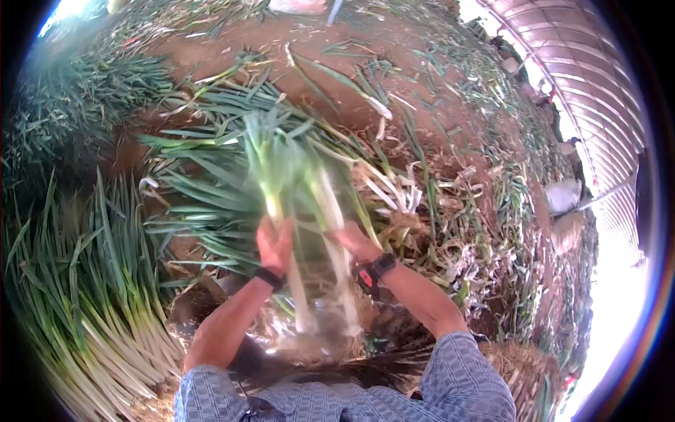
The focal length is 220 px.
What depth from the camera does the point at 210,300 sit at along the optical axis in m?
0.339

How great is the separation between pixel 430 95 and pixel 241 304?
1.702 m

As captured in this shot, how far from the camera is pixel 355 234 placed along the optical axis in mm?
484

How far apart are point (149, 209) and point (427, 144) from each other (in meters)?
1.470

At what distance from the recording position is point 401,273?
39.6 centimetres

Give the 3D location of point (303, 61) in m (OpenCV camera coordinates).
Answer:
(-0.121, -0.872, 1.121)

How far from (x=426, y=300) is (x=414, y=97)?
1.375 m

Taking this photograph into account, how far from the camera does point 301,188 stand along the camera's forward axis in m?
0.608

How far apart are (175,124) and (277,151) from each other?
2.325 ft

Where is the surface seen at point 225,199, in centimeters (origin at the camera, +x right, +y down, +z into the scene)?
(-37.3, -1.1, 76.0)

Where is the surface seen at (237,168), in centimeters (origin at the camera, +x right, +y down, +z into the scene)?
(-34.5, -13.8, 80.7)

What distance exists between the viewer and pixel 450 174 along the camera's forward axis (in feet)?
3.638

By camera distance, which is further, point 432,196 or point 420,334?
point 432,196

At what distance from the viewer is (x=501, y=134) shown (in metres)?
1.552

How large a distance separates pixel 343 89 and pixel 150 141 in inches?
42.37

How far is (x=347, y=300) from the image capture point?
1.324 feet

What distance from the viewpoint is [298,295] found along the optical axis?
15.23 inches

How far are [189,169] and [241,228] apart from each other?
0.351m

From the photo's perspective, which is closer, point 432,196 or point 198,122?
point 198,122

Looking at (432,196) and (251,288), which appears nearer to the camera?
(251,288)

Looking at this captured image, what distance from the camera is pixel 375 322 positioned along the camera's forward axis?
636 mm

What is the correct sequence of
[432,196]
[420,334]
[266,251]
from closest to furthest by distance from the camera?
[266,251]
[420,334]
[432,196]

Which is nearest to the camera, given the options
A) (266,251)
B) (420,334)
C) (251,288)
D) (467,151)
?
(251,288)
